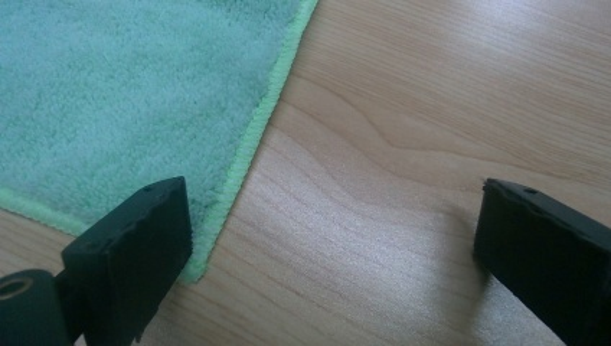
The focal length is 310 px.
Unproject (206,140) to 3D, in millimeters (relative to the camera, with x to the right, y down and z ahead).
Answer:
(-33, -11, 104)

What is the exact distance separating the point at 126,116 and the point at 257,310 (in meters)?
0.074

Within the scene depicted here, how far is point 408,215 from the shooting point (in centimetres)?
10.3

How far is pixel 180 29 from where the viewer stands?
118mm

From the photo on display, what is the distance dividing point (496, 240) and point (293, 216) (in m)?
0.057

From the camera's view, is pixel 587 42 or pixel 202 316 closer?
pixel 202 316

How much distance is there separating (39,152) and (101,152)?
1.9 cm

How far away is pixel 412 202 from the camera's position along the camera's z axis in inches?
4.12

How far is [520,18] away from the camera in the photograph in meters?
0.141

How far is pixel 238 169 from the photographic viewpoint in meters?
0.109

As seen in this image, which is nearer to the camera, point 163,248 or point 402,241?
point 163,248

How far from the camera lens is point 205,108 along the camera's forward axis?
0.115 metres

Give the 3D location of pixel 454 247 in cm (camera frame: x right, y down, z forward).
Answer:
(4.7, 2.4, 9.9)

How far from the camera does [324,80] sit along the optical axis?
12.6 cm

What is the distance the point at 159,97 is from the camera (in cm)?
10.4

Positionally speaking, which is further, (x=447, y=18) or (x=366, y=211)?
(x=447, y=18)

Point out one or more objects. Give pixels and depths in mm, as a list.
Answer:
- bench [404, 130]: 116 mm

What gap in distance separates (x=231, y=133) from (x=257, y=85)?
0.023m
